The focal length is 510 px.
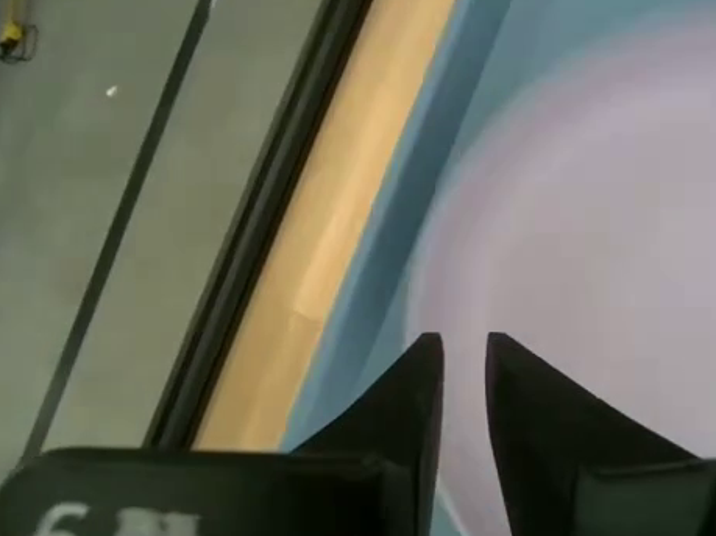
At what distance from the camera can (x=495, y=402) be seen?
89 millimetres

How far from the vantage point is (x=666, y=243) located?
0.227 metres

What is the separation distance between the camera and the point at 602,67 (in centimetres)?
25.6

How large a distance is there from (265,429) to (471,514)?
13.2cm

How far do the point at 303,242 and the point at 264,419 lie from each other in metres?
0.112

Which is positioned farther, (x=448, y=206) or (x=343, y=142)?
(x=343, y=142)

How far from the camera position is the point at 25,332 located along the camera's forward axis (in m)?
2.207

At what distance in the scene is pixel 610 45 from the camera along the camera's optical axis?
0.256 meters

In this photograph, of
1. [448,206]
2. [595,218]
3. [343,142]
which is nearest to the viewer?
[595,218]

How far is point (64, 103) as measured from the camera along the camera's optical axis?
2.358m

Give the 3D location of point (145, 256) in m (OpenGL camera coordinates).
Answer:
(-0.774, 0.043, -1.957)

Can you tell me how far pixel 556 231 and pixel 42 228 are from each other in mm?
2475

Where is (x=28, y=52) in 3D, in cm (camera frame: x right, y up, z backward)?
(-154.5, 102.4, -256.1)

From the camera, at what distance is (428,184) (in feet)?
0.932

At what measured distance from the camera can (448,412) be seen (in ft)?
0.859

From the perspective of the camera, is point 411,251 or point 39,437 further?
point 39,437

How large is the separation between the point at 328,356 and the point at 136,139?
2078 millimetres

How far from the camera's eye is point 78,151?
2.250 meters

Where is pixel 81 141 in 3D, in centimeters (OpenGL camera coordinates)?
(-114.9, 53.4, -225.0)

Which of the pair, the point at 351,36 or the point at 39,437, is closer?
the point at 351,36

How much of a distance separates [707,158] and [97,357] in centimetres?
212.8

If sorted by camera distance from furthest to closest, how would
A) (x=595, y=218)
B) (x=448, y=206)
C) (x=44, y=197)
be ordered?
(x=44, y=197)
(x=448, y=206)
(x=595, y=218)

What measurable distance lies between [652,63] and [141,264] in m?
1.959
